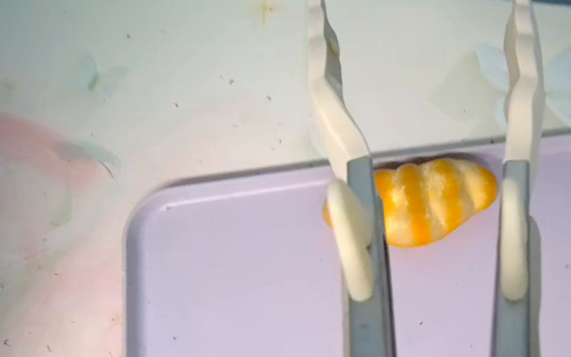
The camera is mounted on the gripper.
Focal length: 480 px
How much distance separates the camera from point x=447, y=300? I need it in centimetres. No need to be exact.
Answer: 34 cm
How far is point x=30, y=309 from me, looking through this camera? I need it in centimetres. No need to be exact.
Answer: 41 cm
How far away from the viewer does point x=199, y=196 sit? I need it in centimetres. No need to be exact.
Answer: 41 cm
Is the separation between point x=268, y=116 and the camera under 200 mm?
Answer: no
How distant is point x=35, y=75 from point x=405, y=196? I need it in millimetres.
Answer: 322 mm
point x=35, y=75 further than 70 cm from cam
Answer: no
